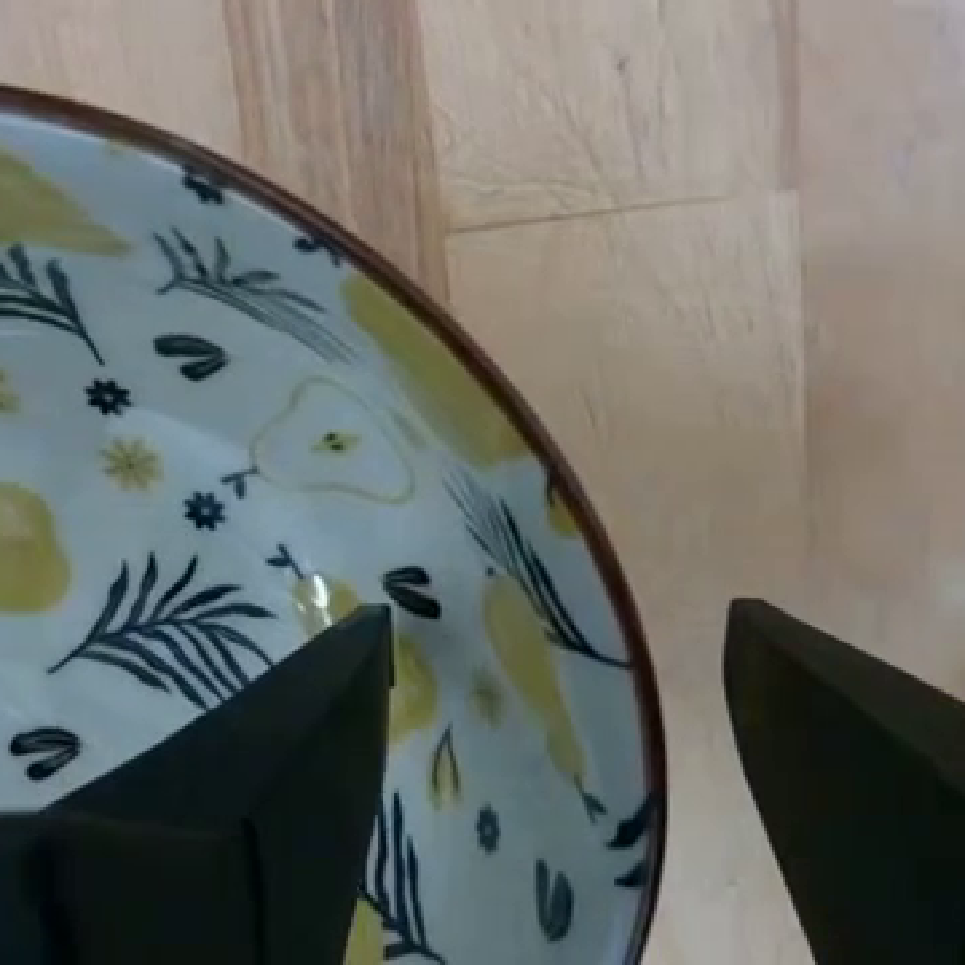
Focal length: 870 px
Vertical direction from the gripper's centerline to the pear-and-leaf patterned bowl at pixel (9, 459) in wrist view: Up.
the pear-and-leaf patterned bowl at pixel (9, 459) side relative to gripper (left/right): Left.
the pear-and-leaf patterned bowl at pixel (9, 459) depth value: 12 cm.
